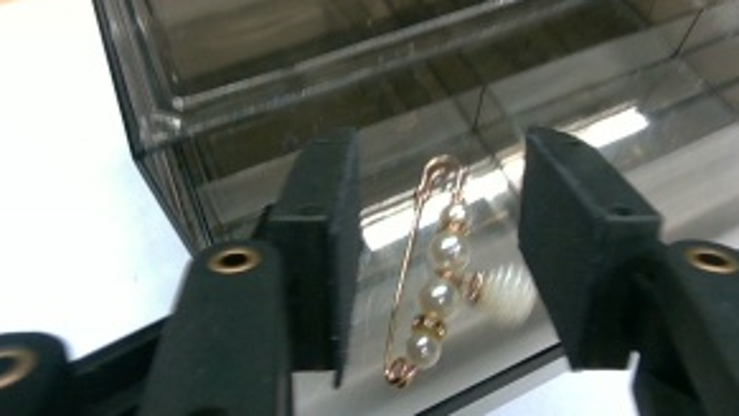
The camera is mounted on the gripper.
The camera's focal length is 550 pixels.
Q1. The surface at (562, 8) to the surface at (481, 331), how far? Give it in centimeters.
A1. 11.1

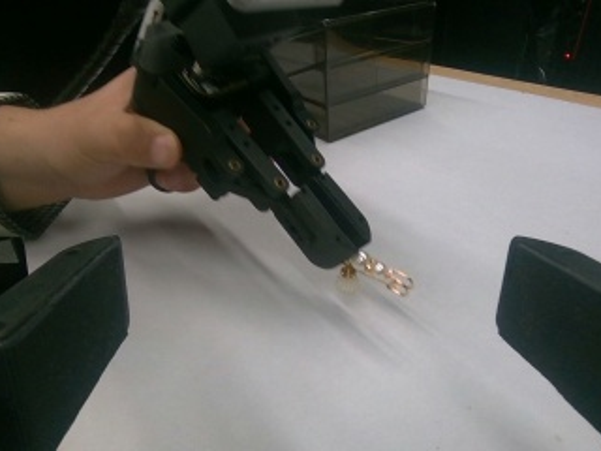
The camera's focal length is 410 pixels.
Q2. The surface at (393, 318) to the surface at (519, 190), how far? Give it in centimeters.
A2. 16.3

